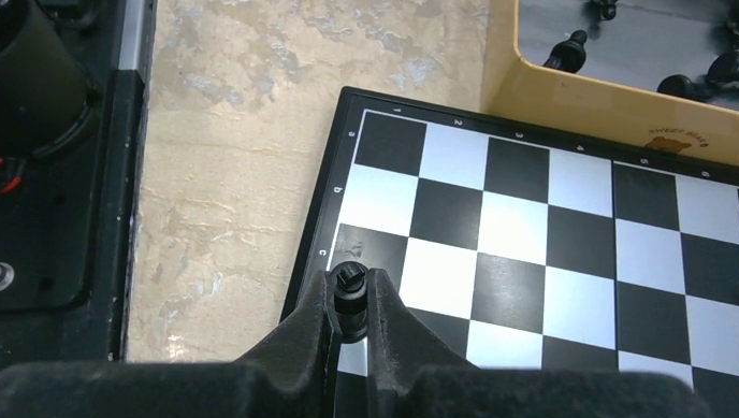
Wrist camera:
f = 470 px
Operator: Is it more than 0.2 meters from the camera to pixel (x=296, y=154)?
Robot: Yes
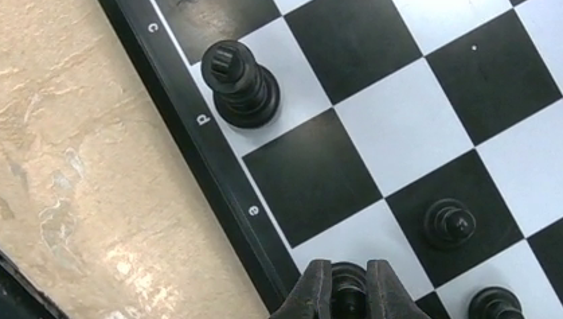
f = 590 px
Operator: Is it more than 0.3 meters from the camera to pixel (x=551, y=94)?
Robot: No
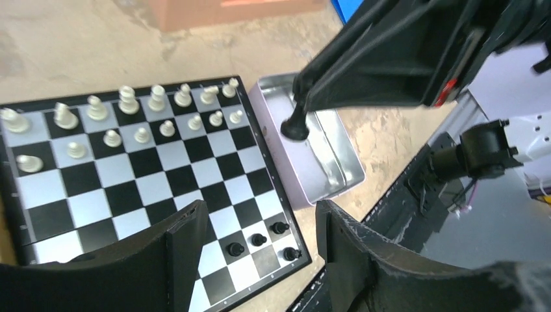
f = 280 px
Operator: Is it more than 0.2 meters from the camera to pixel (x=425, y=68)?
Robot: No
